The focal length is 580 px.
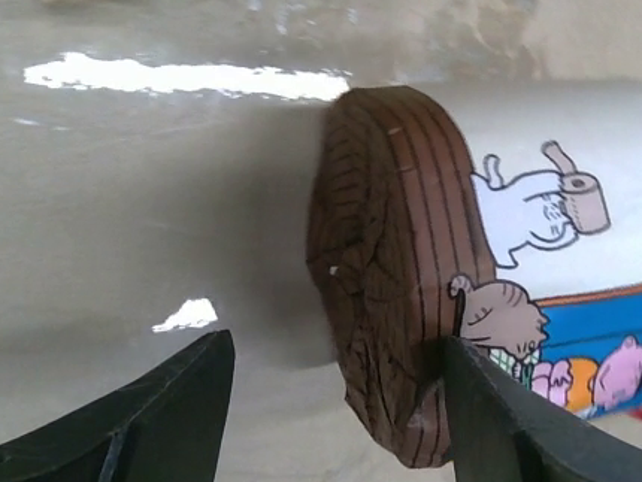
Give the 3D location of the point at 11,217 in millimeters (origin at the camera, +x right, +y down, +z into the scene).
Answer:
(-92, -7, 180)

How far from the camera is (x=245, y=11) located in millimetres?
204

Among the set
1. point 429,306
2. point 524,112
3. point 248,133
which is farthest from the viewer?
point 248,133

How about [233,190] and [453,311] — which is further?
[233,190]

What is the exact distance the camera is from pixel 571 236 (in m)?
0.143

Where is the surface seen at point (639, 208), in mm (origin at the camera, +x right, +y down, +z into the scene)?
(86, -9, 150)

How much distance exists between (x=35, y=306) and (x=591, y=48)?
0.275 metres

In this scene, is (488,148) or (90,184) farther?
(90,184)

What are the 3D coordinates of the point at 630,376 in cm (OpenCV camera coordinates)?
(8.7, 3.8, 15.6)

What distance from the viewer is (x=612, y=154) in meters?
0.153

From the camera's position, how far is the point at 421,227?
0.136m

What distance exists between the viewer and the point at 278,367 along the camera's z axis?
0.228 meters

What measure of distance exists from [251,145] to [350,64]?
5.1 cm

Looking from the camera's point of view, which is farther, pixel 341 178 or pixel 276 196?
pixel 276 196

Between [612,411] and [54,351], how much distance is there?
0.568 feet

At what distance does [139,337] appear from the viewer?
0.202 metres

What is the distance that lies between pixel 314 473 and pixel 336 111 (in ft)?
0.495

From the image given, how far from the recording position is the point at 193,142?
20.1cm

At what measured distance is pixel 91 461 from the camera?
2.92 inches

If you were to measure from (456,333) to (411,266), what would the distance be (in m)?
0.020

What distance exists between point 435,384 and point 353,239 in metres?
0.051

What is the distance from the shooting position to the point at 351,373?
7.25 inches

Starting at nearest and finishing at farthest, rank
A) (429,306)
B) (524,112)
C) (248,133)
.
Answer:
(429,306), (524,112), (248,133)
